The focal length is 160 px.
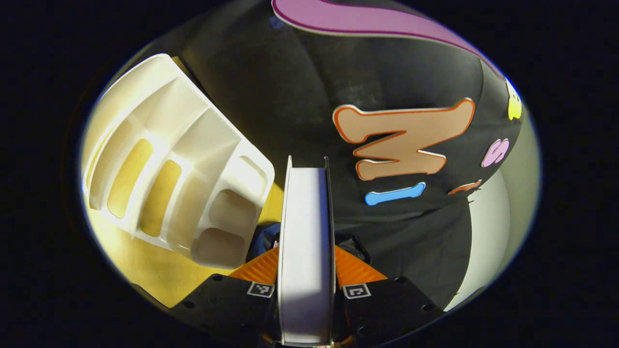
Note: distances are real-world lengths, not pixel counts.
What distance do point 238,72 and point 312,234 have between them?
28.8cm

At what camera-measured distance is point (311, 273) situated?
3.48 inches

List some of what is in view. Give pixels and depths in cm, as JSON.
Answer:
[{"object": "white bookshelf", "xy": [179, 179], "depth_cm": 25.4}, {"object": "schoolbag", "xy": [263, 237], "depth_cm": 42.4}, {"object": "book", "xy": [305, 251], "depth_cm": 9.9}]

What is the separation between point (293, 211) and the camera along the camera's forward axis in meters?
0.118

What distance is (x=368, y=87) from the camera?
18.4cm

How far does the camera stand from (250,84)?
0.689ft

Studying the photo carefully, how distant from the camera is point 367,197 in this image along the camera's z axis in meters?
0.581

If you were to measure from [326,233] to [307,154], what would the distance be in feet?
0.922

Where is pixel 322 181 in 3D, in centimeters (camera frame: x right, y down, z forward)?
(1.2, 0.6, 13.5)

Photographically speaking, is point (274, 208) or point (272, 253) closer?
point (272, 253)

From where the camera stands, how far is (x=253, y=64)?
0.561 ft

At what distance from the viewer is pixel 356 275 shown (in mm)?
81

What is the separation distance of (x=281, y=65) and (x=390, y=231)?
1.141 m

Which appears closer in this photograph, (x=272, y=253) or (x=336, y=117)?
(x=272, y=253)

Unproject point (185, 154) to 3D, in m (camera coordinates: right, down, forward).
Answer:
(-0.249, -0.049, 0.238)

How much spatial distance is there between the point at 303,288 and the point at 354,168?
0.368 meters

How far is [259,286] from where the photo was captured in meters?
0.066

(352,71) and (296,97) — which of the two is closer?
(352,71)
